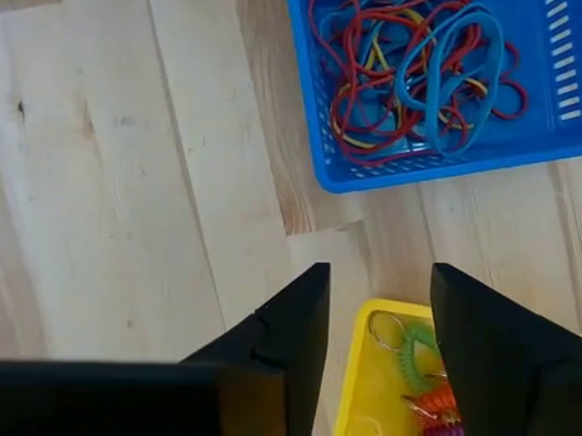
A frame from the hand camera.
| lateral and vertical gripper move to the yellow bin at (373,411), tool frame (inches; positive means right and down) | 0.3, 5.3 |
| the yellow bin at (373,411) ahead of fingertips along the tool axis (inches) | 3.2 |
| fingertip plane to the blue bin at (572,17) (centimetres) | 13.7 |
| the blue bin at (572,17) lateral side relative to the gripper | right |
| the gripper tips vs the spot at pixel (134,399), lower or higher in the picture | higher |
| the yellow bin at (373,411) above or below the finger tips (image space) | below |
